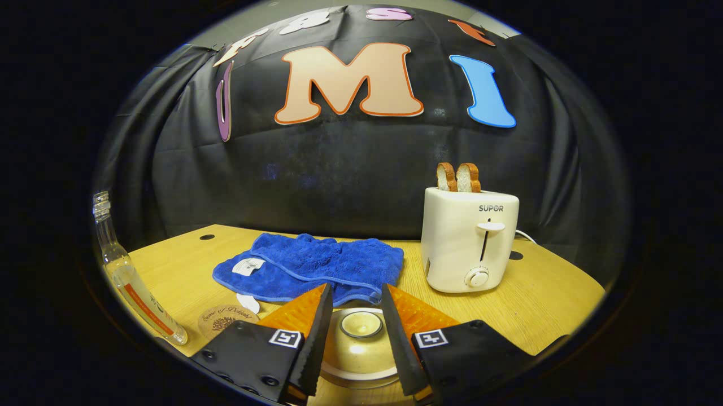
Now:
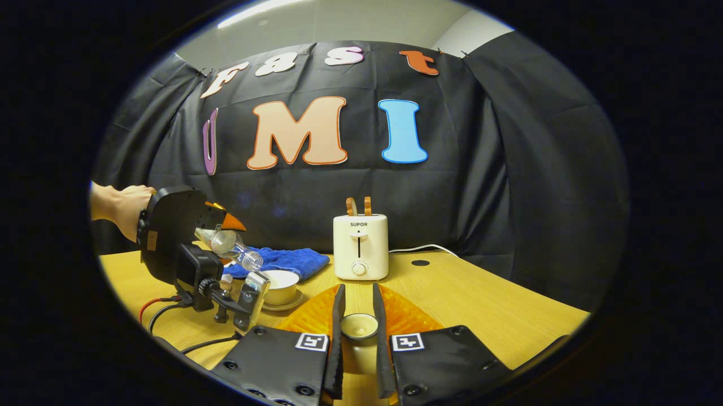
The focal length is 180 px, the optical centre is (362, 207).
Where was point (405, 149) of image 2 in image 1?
[491, 110]
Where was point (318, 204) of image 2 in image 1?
[383, 170]
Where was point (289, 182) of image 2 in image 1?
[339, 140]
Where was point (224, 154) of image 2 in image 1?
[243, 114]
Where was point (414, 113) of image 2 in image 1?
[491, 74]
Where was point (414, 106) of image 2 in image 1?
[489, 67]
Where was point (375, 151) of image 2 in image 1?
[458, 107]
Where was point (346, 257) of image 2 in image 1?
[459, 260]
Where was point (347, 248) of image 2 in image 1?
[464, 247]
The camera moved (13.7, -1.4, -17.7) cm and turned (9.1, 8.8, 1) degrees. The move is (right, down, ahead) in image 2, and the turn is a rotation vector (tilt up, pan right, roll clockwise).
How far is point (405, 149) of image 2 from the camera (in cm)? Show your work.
Same point in image 1: (491, 110)
Lens distortion: too large to triangulate
Estimated depth ≈ 59.8 cm
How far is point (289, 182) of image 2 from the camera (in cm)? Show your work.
Same point in image 1: (339, 140)
Lens distortion: too large to triangulate
Estimated depth ≈ 59.1 cm
